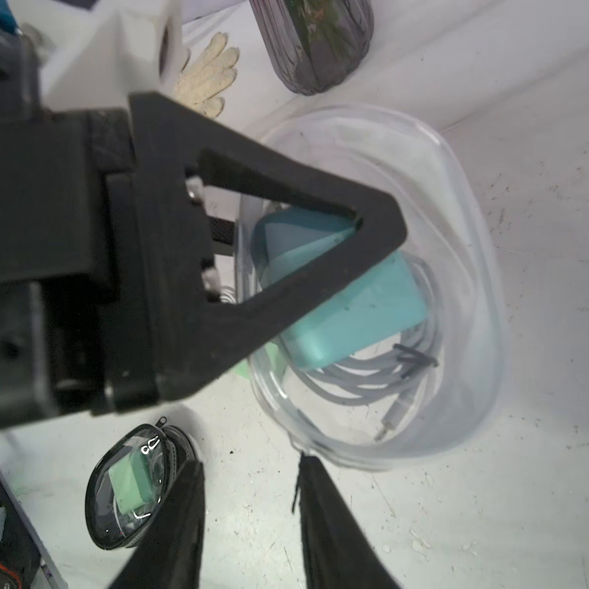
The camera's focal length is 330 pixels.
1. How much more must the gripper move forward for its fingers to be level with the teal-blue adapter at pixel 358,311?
About 2.4 cm
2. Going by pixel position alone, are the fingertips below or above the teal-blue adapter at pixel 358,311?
Below
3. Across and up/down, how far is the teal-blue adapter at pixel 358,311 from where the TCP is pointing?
3.3 cm right; 3.7 cm up
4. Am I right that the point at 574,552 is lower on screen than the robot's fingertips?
Yes
